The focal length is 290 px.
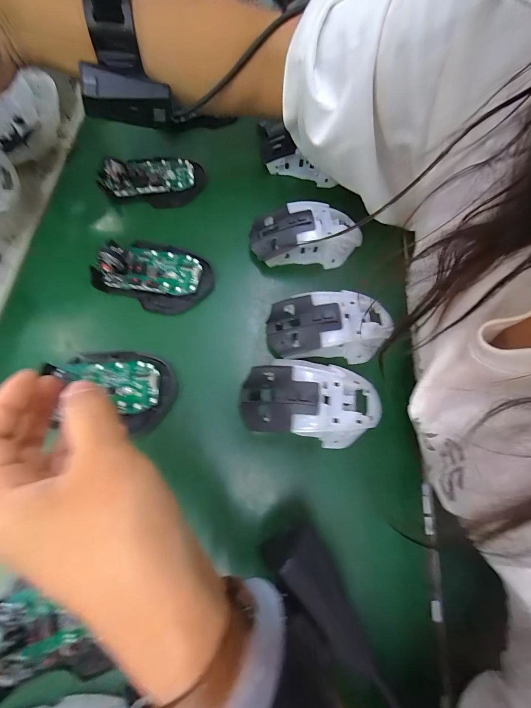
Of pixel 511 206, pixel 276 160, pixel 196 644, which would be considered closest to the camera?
pixel 196 644

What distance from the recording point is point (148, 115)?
0.825ft

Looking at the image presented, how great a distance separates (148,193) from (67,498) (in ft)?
1.061

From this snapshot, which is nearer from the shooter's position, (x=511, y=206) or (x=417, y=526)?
(x=511, y=206)

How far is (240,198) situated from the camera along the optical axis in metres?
0.341

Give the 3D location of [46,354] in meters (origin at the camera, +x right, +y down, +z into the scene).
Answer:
(-0.279, 0.000, 0.364)

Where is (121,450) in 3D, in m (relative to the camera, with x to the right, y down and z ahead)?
(-0.060, 0.040, 0.118)

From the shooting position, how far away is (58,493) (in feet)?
0.355

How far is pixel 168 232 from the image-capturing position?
345 mm

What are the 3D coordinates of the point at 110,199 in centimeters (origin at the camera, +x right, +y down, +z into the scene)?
(-17.4, -17.5, 32.1)

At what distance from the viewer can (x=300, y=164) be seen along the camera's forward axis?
32.8 centimetres

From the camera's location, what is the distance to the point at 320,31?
213mm

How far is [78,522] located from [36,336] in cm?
34.4

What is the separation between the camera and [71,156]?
346mm

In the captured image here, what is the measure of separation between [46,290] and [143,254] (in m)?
0.156

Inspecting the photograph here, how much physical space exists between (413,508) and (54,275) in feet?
1.488

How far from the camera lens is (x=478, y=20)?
151 millimetres

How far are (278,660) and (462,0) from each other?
0.328m

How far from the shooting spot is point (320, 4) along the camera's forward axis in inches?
8.35

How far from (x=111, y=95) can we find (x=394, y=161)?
0.773ft

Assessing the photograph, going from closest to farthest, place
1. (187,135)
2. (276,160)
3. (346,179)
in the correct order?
(346,179), (276,160), (187,135)

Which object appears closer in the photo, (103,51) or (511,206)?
(511,206)

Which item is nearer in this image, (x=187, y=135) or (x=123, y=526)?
(x=123, y=526)
